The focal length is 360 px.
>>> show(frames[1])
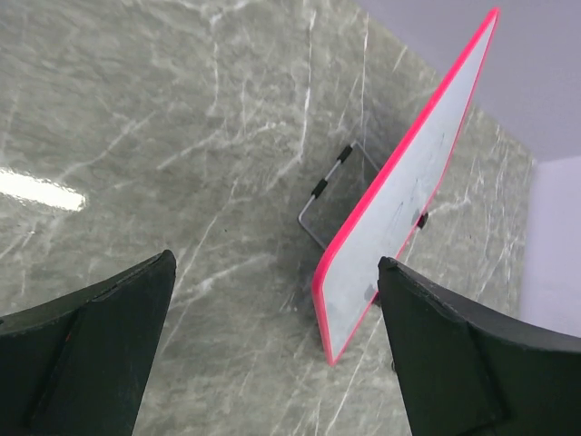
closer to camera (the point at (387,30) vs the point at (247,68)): point at (247,68)
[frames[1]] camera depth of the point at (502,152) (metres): 0.75
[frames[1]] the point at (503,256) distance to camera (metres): 0.73
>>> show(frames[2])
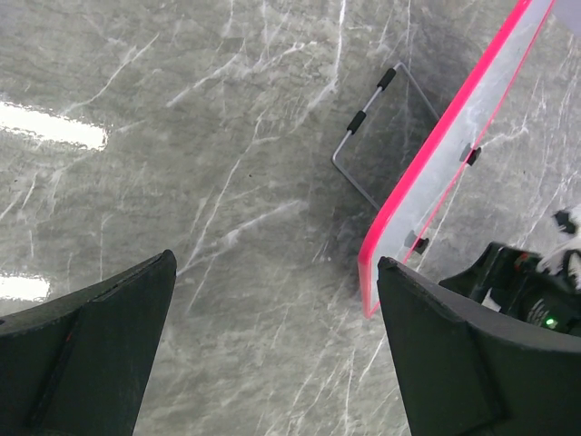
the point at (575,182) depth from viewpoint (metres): 0.68
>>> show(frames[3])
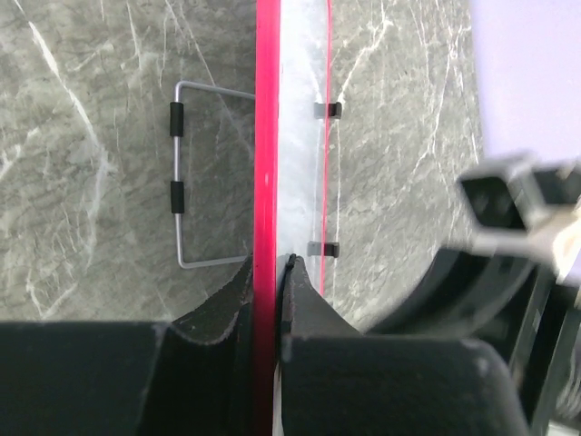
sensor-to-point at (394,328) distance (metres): 0.17
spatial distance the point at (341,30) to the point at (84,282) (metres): 0.36
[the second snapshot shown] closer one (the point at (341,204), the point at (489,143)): point at (341,204)
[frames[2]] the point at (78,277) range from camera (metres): 0.28
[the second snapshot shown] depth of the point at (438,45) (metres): 0.45
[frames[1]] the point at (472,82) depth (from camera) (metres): 0.39
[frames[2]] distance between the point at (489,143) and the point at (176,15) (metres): 0.46
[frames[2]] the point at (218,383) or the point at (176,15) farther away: point at (218,383)
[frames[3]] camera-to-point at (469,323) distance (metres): 0.17
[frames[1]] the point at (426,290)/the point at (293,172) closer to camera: point at (426,290)
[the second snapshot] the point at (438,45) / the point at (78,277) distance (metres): 0.48
